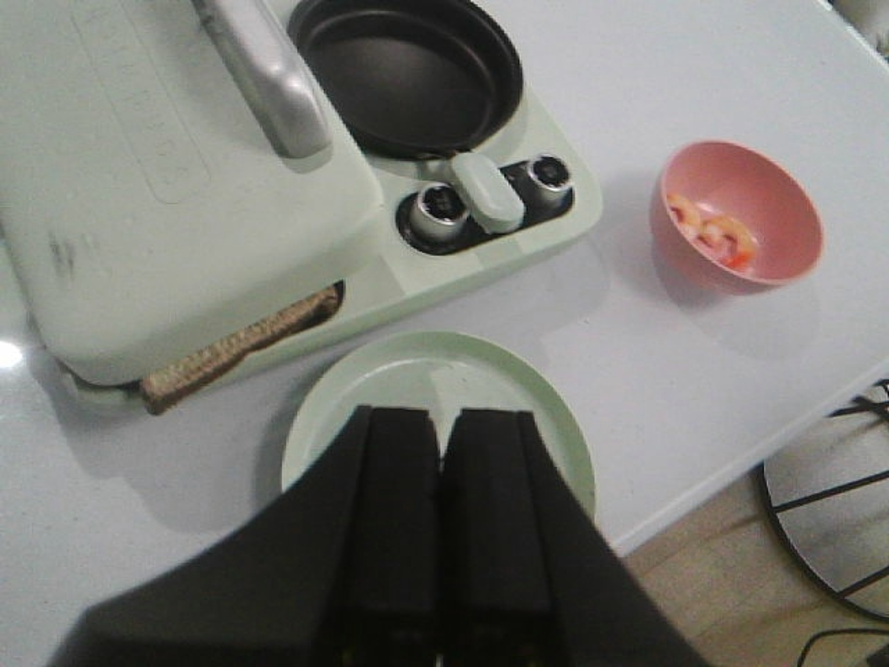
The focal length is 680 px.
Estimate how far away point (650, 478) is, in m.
0.447
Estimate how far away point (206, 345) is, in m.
0.330
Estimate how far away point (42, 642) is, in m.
0.326
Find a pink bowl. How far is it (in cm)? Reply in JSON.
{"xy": [724, 177], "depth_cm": 56.2}
